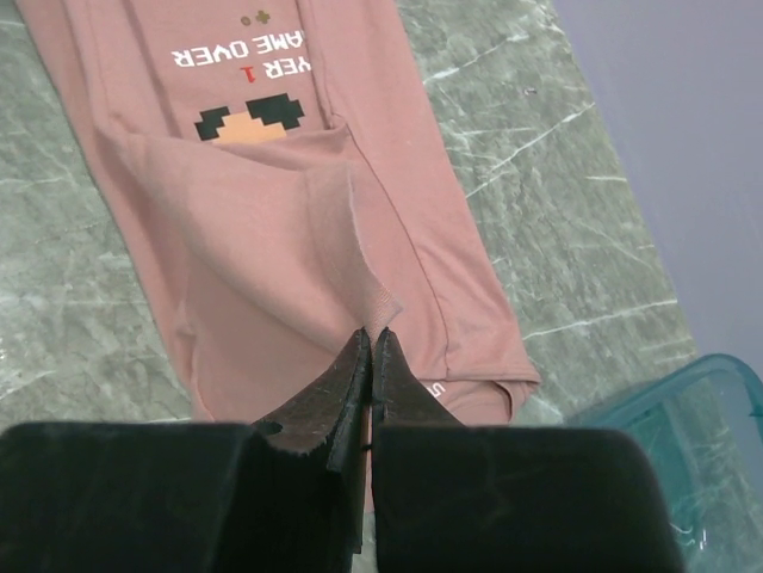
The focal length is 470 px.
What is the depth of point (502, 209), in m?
0.441
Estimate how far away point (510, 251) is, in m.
0.437
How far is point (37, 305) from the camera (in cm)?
27.7
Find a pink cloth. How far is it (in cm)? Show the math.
Pixel: (260, 142)
Edges: (133, 260), (441, 141)
Size in pixels = √((441 − 133)² + (260 − 141)²) = 330 px
True size ≈ 26.2 cm
Depth = focal length × true size ÷ size in pixels = 470 × 26.2 ÷ 330 = 37.3 cm
